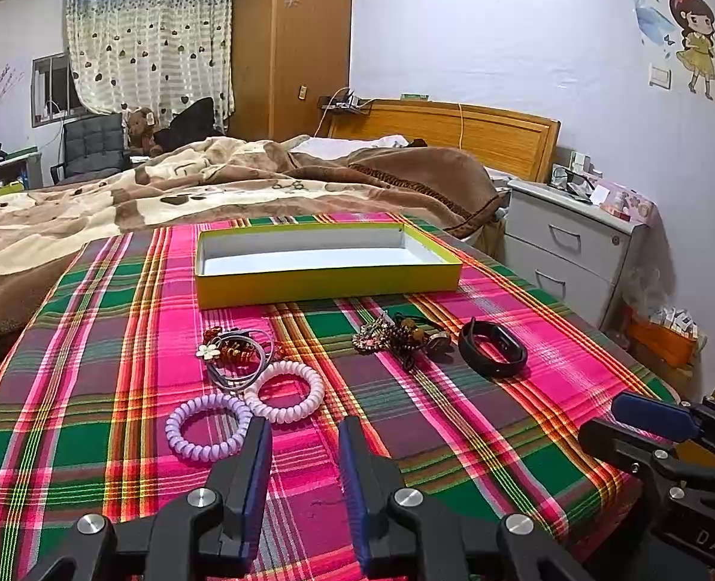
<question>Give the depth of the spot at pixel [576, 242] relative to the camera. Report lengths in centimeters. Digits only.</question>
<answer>88.7</answer>
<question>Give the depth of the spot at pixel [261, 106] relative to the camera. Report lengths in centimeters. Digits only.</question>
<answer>206.4</answer>
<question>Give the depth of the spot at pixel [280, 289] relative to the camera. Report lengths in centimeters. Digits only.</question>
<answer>33.7</answer>
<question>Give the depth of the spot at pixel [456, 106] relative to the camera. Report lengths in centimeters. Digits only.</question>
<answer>152.4</answer>
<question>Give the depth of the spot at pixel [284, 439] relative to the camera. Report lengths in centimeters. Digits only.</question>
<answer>19.5</answer>
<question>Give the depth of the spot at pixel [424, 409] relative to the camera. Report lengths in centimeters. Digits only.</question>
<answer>23.2</answer>
